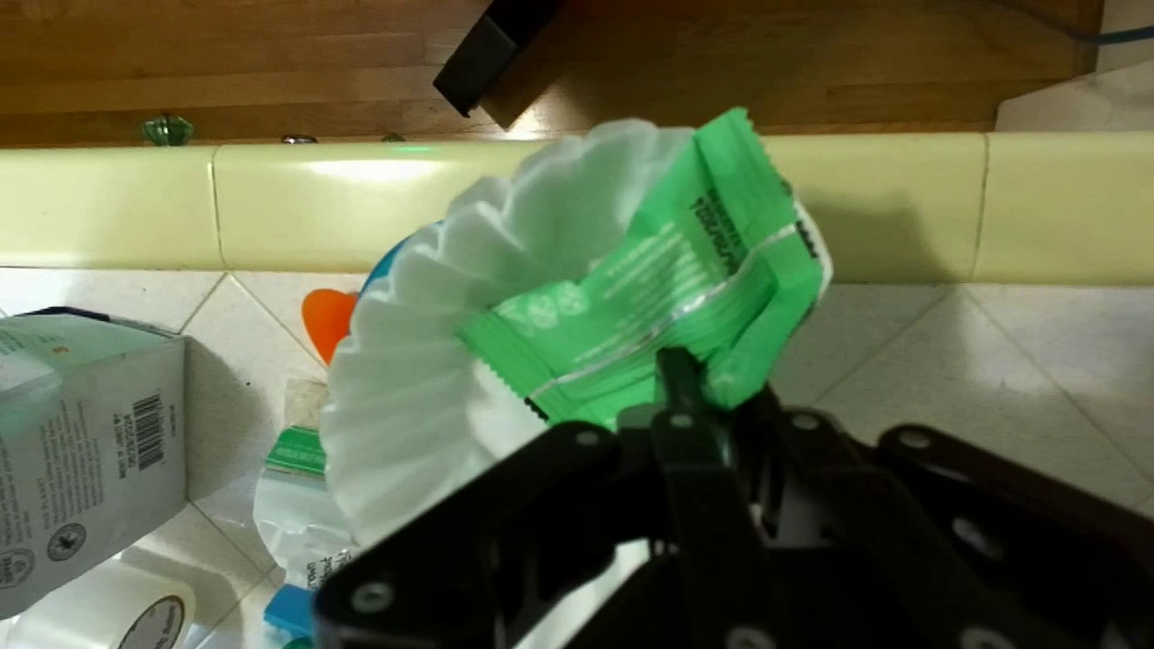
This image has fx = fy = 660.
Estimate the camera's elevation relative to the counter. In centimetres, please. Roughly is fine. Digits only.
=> 26
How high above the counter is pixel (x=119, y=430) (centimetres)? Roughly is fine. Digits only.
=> 4
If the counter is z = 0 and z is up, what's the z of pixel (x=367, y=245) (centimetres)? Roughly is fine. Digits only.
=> 0
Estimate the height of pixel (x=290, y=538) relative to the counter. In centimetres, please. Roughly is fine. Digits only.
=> 6
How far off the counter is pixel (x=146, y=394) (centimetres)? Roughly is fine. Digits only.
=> 3
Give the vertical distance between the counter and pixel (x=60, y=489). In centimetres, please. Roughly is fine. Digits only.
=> 7
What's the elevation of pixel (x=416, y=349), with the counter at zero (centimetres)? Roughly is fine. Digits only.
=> 9
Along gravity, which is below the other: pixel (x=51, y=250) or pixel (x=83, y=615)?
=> pixel (x=51, y=250)
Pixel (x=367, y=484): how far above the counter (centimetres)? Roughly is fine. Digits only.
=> 11
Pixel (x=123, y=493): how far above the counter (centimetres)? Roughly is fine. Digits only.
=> 4
